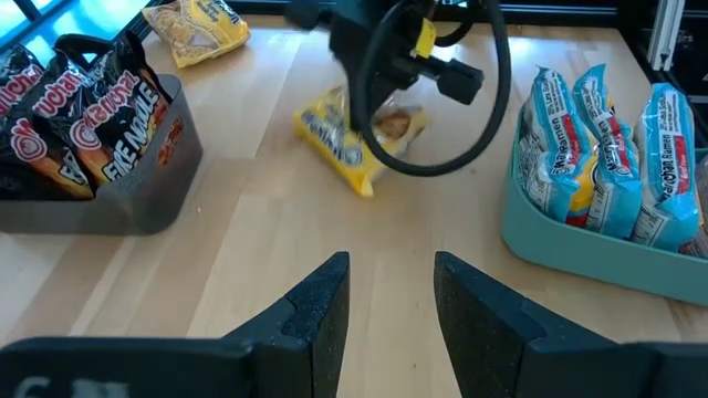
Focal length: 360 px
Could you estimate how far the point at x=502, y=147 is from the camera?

15.5 in

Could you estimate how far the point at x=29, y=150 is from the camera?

10.8 in

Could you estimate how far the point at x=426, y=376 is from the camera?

10.2 in

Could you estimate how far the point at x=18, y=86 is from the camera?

11.8 in

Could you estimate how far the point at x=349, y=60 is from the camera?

11.3 in

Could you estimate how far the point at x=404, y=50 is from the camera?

10.3 in

